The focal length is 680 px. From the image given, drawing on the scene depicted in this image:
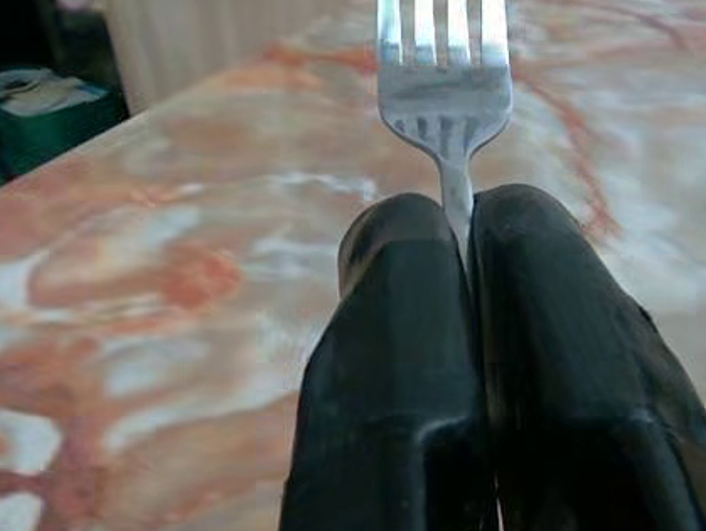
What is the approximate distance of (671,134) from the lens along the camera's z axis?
0.419m

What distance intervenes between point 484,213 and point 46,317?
0.258m

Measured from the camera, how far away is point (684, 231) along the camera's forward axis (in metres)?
0.337

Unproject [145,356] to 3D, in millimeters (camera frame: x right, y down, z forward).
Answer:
(-84, 37, 281)

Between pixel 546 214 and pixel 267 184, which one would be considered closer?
pixel 546 214

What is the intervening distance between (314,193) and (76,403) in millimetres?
167

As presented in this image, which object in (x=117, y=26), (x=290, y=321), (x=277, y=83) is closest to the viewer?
(x=290, y=321)

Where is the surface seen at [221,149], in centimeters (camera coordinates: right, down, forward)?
(-8.1, -7.2, 41.8)

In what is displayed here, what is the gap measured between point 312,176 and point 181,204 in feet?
0.245

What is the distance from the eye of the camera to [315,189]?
37.7 cm

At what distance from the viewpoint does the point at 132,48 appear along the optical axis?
1181 millimetres

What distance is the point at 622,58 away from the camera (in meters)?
0.522

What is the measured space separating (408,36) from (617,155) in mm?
309

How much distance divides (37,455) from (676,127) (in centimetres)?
39.7

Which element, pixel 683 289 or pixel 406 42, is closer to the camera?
pixel 406 42

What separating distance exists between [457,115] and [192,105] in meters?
0.386

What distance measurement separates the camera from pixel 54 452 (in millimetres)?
245

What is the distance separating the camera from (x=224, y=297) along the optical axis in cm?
30.8

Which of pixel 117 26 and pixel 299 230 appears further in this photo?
pixel 117 26

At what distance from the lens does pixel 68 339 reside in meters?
0.290

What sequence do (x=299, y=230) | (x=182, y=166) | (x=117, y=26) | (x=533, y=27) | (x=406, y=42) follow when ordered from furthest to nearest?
(x=117, y=26), (x=533, y=27), (x=182, y=166), (x=299, y=230), (x=406, y=42)

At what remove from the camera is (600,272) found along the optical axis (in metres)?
0.076

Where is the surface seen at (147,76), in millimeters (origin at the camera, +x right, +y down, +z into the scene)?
(-367, -337, 1202)
